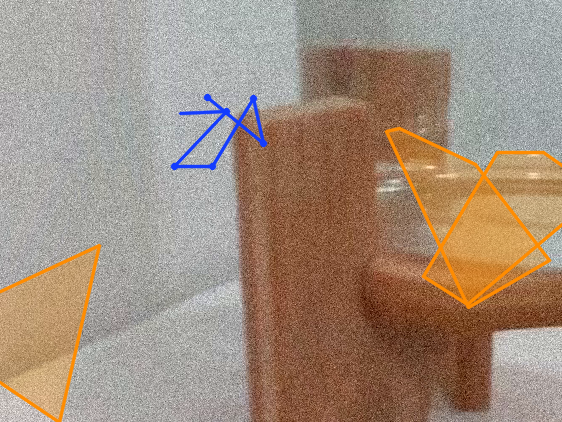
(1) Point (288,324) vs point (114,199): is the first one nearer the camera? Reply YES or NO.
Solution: YES
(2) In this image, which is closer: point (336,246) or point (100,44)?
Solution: point (336,246)
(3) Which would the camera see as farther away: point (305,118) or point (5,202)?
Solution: point (5,202)
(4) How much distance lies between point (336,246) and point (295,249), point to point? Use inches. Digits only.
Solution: 0.5
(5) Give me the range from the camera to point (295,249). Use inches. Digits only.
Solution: 9.5
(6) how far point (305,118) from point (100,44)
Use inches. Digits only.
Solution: 9.4
